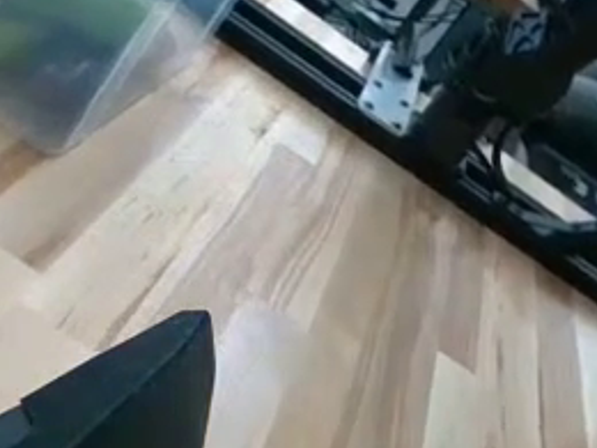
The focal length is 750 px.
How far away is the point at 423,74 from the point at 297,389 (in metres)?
0.47

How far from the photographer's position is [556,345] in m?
0.58

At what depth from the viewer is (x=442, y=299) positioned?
54.5 cm

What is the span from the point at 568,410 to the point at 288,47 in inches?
15.57

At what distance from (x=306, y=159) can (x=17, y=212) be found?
24.8 cm

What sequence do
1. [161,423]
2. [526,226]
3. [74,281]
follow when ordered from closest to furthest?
1. [161,423]
2. [74,281]
3. [526,226]

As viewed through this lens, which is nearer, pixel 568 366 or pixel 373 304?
pixel 373 304

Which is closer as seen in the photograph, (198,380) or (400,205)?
(198,380)

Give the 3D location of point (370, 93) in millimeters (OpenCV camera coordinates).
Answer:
(68, -121, 683)

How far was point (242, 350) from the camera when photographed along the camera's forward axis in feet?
1.33

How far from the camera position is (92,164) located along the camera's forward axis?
1.467 ft

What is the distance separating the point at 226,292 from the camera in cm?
43.0

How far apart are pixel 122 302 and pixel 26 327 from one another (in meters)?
0.05

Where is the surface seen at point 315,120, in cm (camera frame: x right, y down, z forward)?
(1.6, -8.9, 63.9)

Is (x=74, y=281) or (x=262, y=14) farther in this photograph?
(x=262, y=14)

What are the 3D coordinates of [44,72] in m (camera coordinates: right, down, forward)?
(-0.134, -0.081, 0.408)

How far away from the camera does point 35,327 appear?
350 mm

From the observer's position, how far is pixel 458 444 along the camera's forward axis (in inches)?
17.35

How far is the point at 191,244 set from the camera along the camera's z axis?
44.4cm

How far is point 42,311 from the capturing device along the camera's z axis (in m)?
0.36

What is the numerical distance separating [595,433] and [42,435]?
53.2 centimetres

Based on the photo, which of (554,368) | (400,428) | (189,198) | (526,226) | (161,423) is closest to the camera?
(161,423)

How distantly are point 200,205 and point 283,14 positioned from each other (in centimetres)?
34.6
